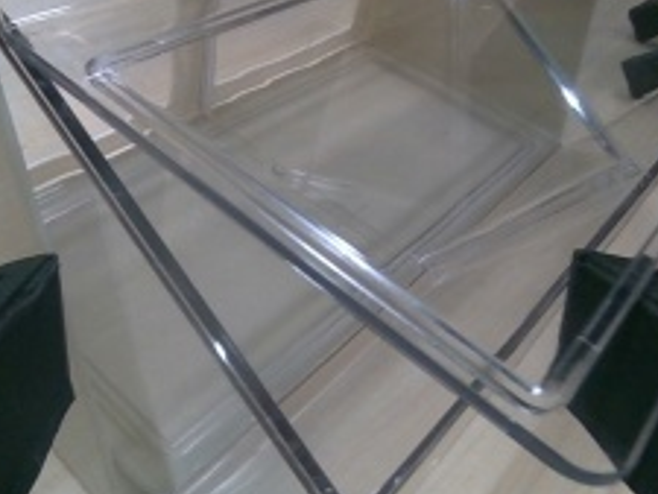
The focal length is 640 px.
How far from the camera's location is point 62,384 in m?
0.09

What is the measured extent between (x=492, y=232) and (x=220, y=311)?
121mm

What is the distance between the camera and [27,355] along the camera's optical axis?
3.03 inches

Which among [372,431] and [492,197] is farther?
[492,197]

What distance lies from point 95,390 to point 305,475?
0.06m

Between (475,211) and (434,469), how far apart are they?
12.3 centimetres

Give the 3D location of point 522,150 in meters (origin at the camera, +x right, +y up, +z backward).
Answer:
(0.090, 0.046, -0.316)

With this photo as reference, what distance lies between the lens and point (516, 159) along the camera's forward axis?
1.016ft

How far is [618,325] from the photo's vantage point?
0.09 metres

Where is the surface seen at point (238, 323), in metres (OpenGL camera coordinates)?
(-0.030, -0.025, -0.205)

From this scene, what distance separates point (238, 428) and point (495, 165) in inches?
7.19

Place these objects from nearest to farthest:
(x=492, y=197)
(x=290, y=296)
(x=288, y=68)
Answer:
(x=290, y=296), (x=492, y=197), (x=288, y=68)

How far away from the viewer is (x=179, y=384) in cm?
18.5

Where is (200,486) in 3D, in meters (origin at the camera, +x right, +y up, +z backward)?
(-0.034, -0.064, -0.165)

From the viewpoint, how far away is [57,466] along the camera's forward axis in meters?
0.16

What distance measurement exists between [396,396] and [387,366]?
0.01 metres

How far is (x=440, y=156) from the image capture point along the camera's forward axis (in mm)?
298

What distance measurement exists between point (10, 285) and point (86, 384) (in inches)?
2.14

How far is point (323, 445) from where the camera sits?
0.18 m

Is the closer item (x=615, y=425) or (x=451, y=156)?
(x=615, y=425)

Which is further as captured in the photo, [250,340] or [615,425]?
[250,340]

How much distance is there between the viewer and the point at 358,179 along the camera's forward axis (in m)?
0.27

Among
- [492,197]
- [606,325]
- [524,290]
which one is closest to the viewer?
[606,325]
